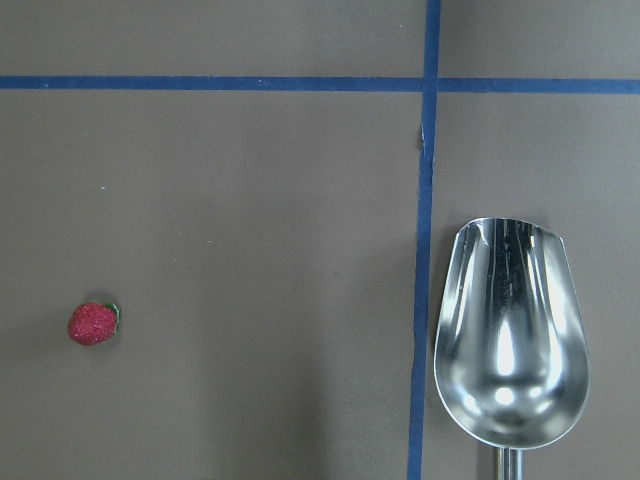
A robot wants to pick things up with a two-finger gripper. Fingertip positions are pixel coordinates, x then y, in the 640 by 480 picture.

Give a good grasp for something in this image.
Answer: [[86, 288], [112, 352]]

